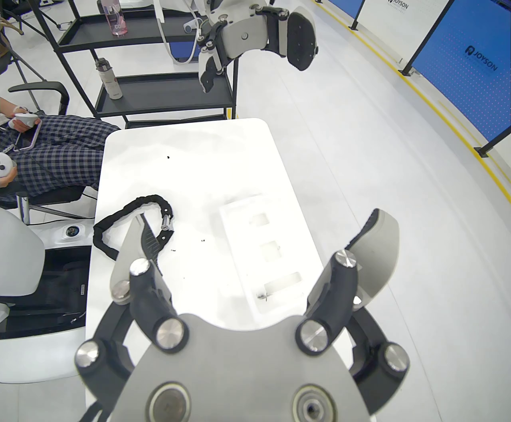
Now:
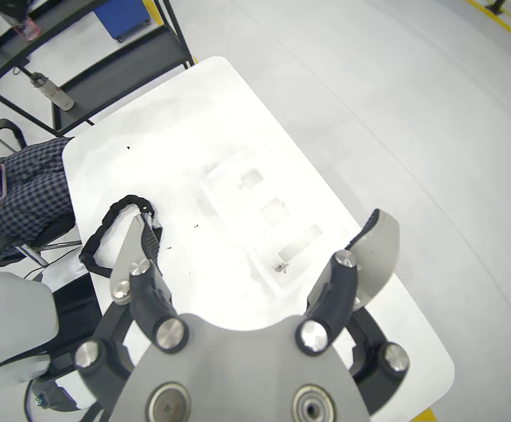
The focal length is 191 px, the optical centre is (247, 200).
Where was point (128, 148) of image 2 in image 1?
[168, 157]
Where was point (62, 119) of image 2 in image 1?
[105, 104]
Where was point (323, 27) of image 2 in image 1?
[340, 121]
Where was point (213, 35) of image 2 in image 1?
[254, 91]
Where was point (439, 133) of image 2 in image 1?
[407, 234]
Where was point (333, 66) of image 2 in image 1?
[339, 153]
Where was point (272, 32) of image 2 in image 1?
[301, 109]
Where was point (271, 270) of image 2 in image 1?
[255, 296]
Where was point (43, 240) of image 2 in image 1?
[42, 200]
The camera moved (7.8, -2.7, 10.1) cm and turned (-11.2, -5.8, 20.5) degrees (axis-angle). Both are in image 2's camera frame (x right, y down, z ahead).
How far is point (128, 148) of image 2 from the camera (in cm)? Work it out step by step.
Match in image 1: (168, 157)
Lens distortion: small
With the camera's turn undone = (168, 157) rotated by (11.2, 5.8, -20.5) degrees = (170, 147)
Shift in x = 170 - 128 = 42 px
Pixels from centre = 170 - 247 = -77 px
Depth = (focal length * move right - pixels from centre * move ahead) / shift = (191 * 7.8 - (-77) * 10.1) / 42 = (1489.8 - (-777.7)) / 42 = 2267.5 / 42 = 54.0 cm
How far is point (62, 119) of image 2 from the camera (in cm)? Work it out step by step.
Match in image 1: (105, 104)
Lens distortion: too large to triangulate
Depth: about 91.2 cm
